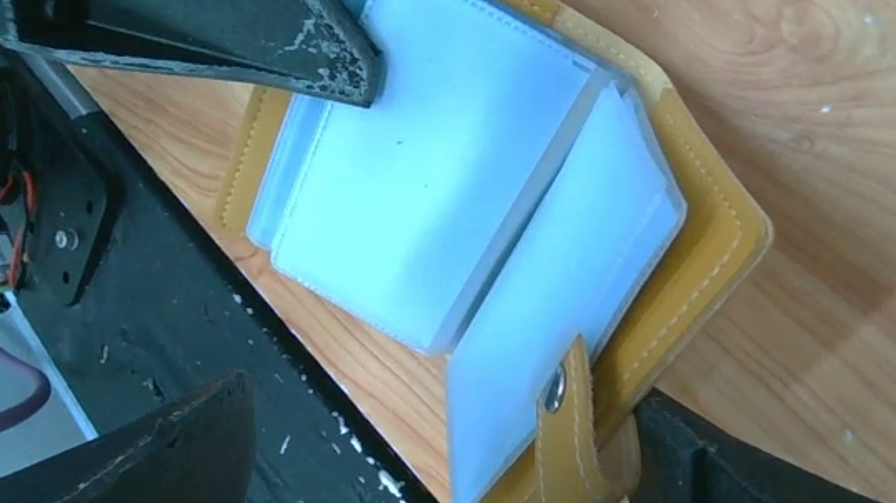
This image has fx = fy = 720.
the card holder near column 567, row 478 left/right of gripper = Right
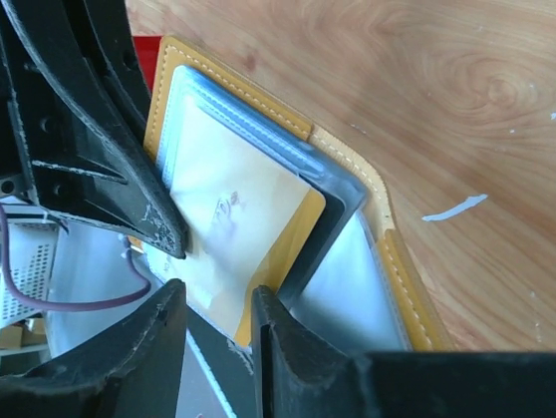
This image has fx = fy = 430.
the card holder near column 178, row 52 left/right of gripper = Left
